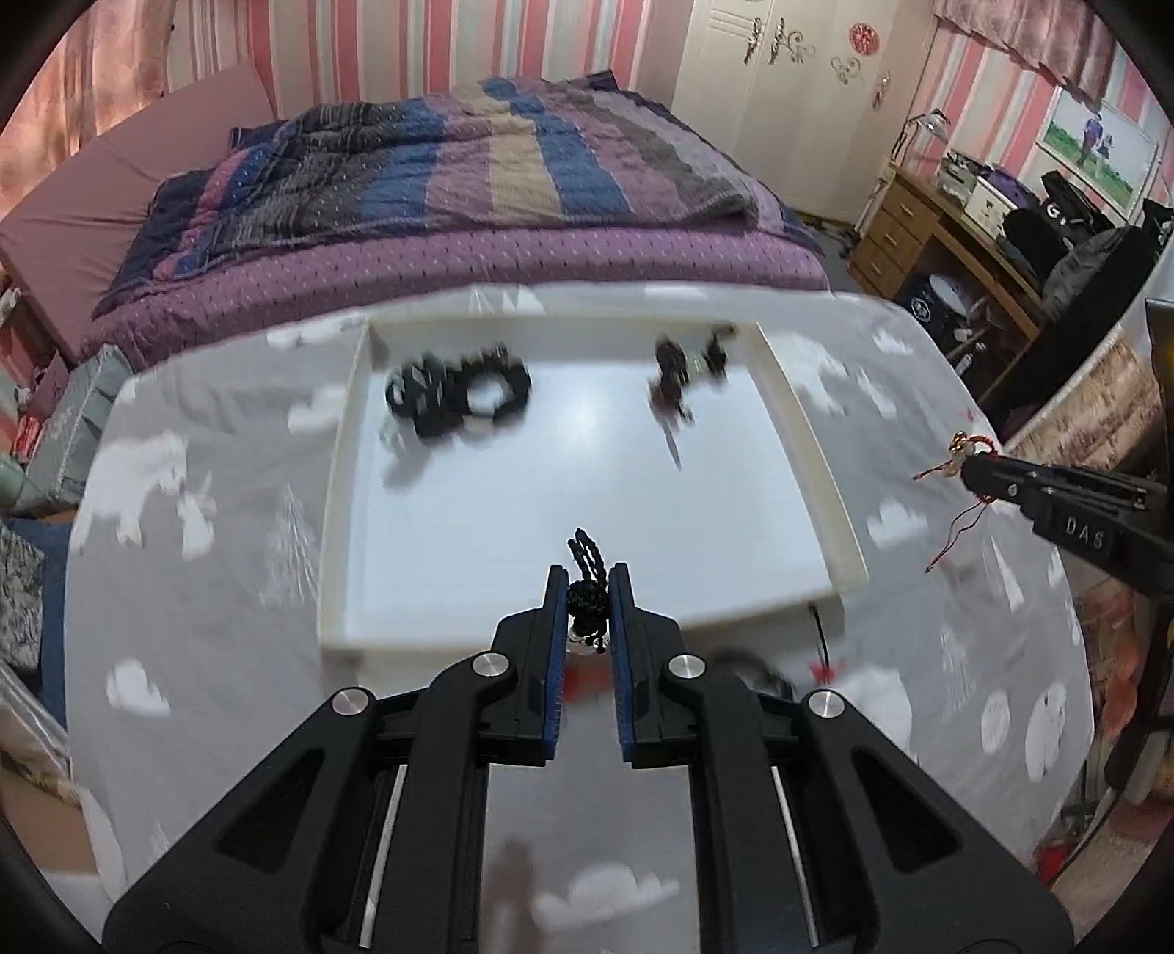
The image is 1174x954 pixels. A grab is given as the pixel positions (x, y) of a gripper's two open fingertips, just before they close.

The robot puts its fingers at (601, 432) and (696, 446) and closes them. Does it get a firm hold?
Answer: No

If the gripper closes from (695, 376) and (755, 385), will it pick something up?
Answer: No

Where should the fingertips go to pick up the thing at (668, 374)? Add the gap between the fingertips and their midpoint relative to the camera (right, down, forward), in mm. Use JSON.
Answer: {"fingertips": [[639, 377], [694, 385]], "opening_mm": 44, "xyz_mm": [62, -66, 340]}

